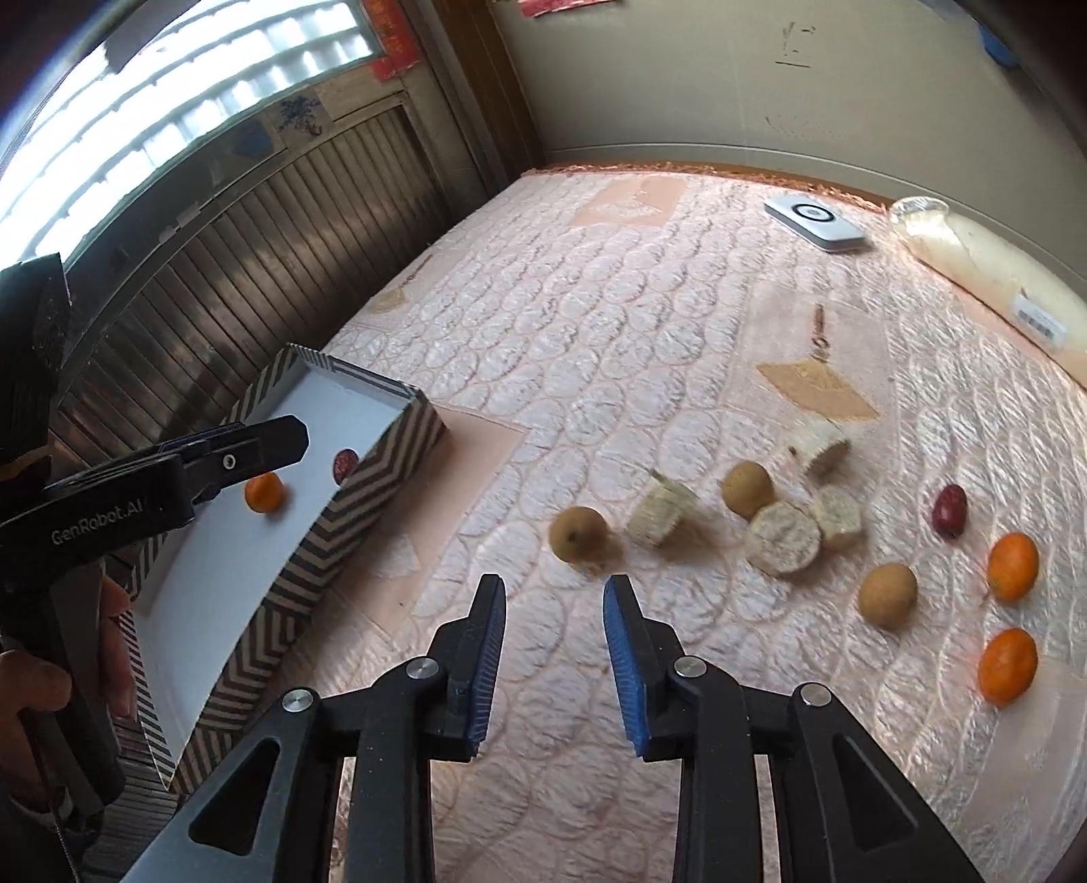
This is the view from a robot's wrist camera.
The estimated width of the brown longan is 1.0 inches.
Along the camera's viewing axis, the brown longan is 6.7 inches out.
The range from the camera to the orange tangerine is 9.7 inches.
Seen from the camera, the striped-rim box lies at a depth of 8.3 inches.
